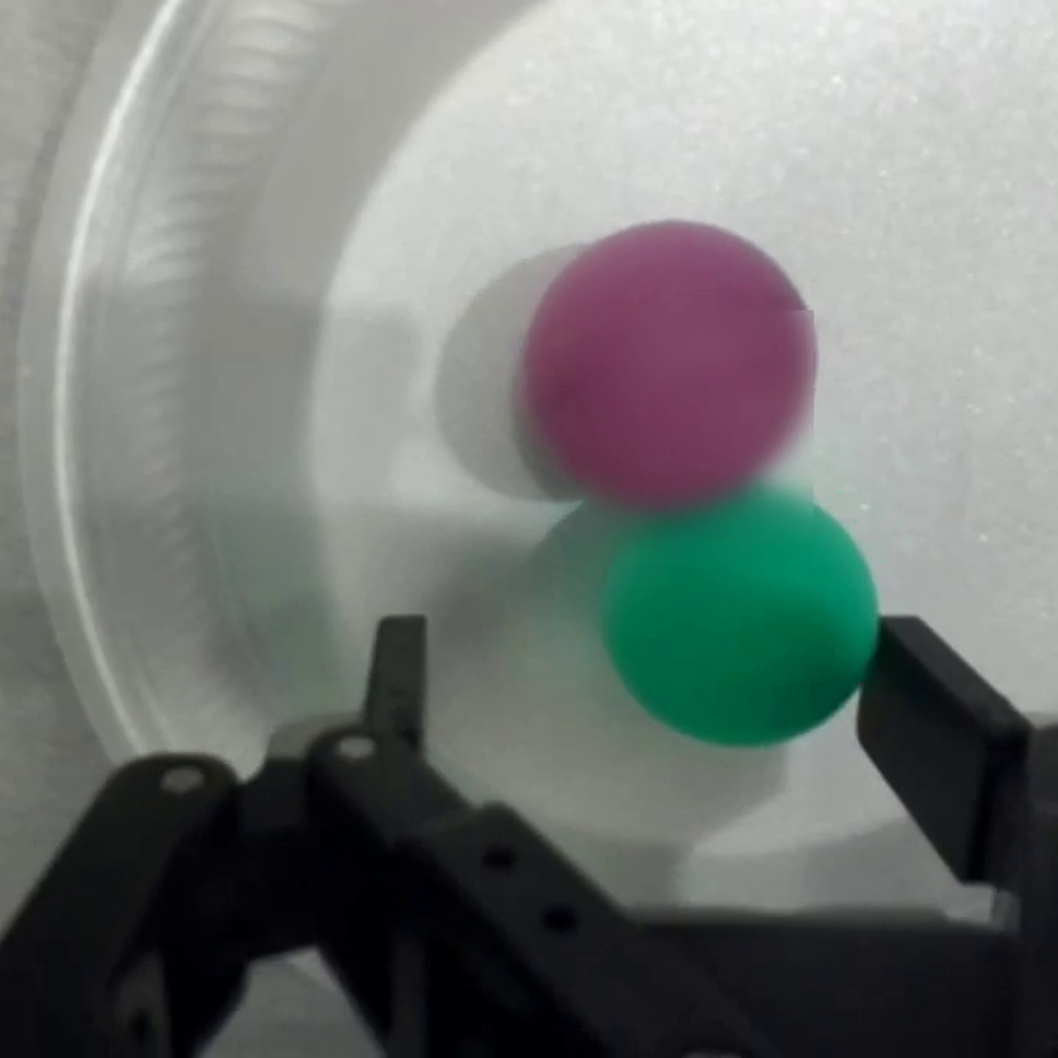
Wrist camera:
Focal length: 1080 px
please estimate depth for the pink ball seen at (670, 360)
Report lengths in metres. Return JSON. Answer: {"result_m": 0.139}
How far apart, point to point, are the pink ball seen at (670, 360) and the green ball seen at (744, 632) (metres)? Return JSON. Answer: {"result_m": 0.041}
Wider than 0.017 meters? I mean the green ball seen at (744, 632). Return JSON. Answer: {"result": true}
